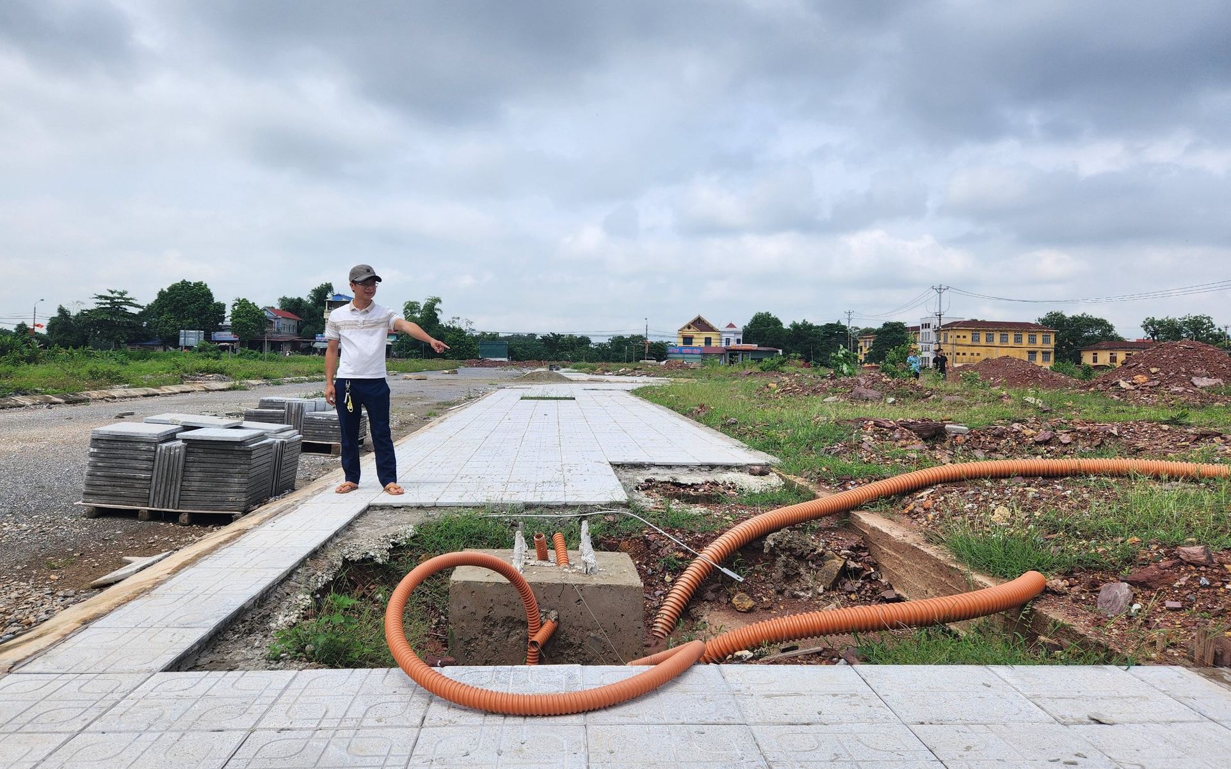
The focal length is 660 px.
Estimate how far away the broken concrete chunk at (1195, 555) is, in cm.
291.8
